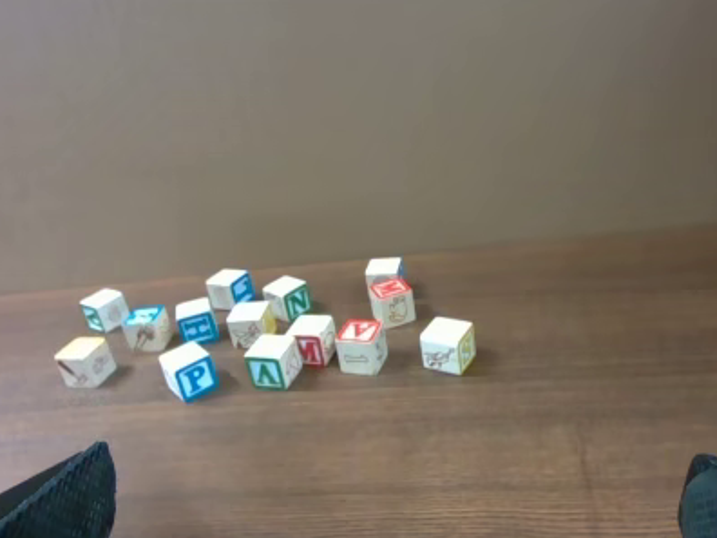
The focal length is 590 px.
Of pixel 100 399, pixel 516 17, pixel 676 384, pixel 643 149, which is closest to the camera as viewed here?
pixel 676 384

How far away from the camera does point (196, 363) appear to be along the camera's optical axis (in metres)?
0.450

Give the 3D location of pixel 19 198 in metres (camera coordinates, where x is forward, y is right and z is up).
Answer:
(0.663, -0.369, 0.077)

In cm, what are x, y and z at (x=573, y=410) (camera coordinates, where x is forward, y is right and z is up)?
(36.8, 13.8, -9.1)

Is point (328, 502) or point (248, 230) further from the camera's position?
point (248, 230)

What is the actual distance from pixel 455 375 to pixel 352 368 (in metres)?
0.079

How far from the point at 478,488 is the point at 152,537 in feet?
0.609

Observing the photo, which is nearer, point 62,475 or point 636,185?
point 62,475

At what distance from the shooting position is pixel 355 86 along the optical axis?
22.15 inches

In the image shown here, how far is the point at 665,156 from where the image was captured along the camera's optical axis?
0.554 meters

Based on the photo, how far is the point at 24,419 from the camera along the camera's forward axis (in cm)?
47.0

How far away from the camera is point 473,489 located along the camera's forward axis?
0.326 meters

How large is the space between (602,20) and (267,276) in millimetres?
415

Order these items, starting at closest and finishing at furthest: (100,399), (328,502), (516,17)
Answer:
(328,502)
(100,399)
(516,17)

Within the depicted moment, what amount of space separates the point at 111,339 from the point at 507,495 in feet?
1.326

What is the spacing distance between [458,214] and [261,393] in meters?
0.283

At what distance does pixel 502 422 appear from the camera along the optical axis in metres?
0.370

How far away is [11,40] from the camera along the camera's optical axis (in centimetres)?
58.4

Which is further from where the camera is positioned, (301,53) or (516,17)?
(301,53)

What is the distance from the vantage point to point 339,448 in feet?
1.236

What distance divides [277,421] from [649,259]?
363 mm

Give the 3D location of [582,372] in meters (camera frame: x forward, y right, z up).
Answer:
(0.401, 0.157, -0.072)

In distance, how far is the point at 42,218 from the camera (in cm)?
67.1
